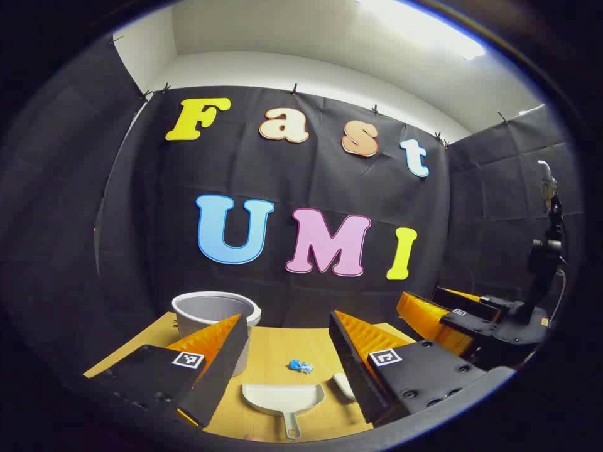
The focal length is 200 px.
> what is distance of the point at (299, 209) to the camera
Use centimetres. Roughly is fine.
Approximately 76 centimetres.
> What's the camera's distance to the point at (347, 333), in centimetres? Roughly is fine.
The point at (347, 333) sits about 10 centimetres away.
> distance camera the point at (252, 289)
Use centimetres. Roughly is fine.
71 centimetres or so.
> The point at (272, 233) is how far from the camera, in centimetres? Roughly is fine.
It's 74 centimetres away.
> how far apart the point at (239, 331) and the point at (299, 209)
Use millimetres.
Looks like 665 millimetres.
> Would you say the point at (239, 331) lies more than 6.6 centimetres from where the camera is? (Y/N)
Y.
